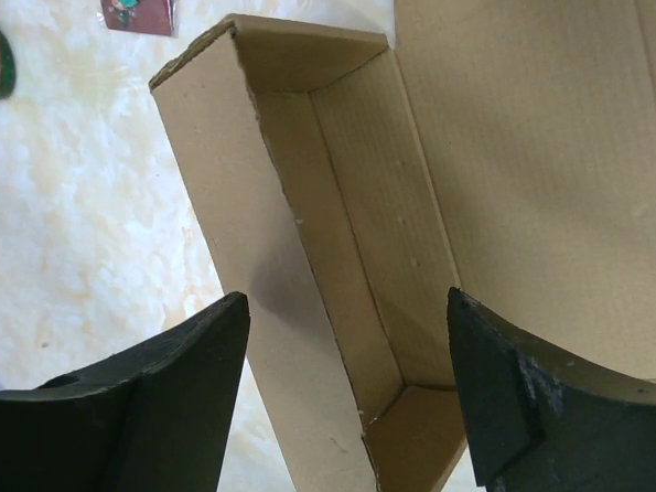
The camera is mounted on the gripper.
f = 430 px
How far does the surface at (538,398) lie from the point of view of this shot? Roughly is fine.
75 millimetres
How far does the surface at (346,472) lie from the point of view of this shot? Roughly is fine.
154 millimetres
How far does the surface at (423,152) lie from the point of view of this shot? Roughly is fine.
202 millimetres
